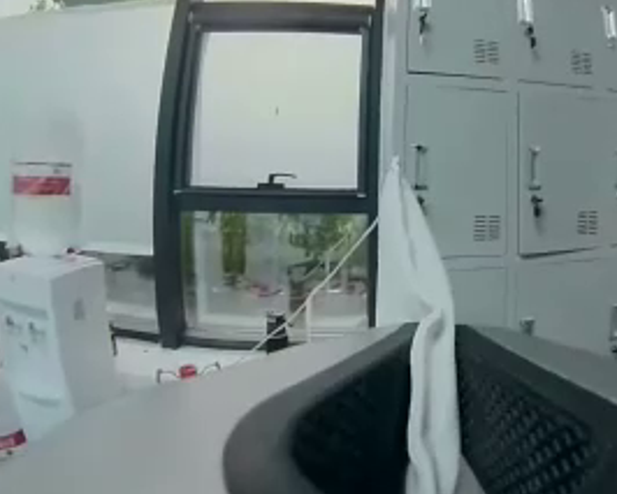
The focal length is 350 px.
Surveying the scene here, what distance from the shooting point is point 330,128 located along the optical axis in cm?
152.5

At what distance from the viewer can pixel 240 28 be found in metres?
1.500

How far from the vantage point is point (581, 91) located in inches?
26.76

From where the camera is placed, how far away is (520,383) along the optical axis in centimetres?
7.2

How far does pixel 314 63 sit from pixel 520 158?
109.8cm

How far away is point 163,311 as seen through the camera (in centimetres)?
176.0

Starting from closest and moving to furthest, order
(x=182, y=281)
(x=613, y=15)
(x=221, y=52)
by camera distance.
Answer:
(x=613, y=15), (x=221, y=52), (x=182, y=281)

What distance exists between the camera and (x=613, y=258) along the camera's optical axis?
2.474ft

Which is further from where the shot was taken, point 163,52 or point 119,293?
point 119,293

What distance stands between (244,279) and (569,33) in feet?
5.514

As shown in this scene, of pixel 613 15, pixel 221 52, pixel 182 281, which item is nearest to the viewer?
pixel 613 15

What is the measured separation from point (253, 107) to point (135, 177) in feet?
2.216

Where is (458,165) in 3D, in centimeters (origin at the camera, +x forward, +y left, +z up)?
(77.4, -35.4, 18.9)

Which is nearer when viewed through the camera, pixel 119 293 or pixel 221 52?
pixel 221 52

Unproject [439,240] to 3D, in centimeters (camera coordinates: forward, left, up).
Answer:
(81.5, -31.1, 0.9)

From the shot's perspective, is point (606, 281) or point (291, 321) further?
point (291, 321)

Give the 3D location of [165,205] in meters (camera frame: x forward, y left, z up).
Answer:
(1.639, 0.645, 0.167)

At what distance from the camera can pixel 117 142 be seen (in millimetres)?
1710

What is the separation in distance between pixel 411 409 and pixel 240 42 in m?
1.764

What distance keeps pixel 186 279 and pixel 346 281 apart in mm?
780

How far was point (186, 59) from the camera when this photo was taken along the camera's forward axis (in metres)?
1.540

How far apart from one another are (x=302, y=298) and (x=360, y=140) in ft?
2.629

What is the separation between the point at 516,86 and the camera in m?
0.711
